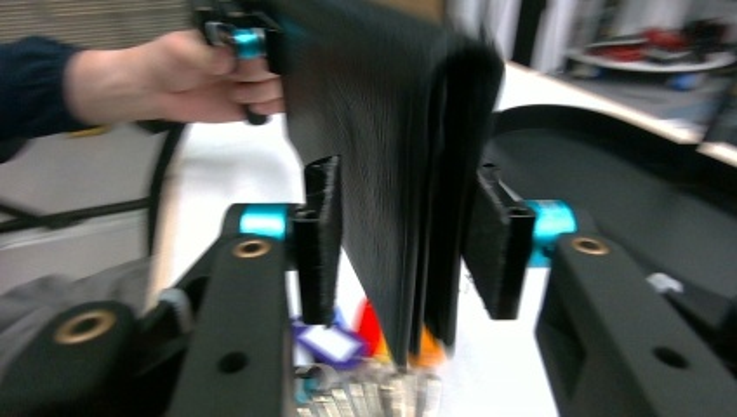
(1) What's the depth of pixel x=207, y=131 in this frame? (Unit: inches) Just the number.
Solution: 18.4
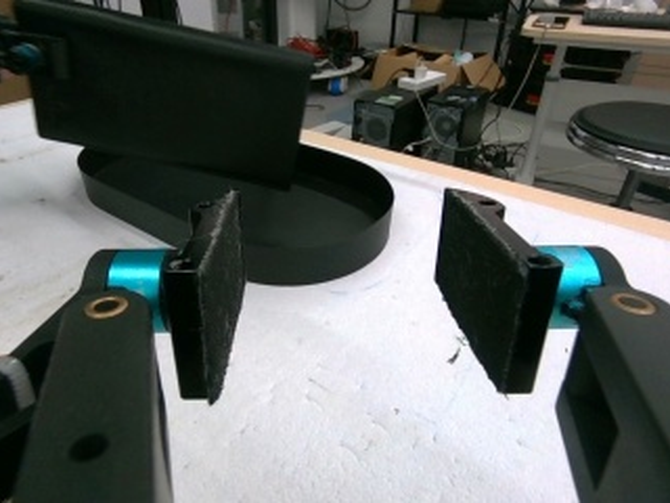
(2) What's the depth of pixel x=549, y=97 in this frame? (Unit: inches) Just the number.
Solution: 63.3
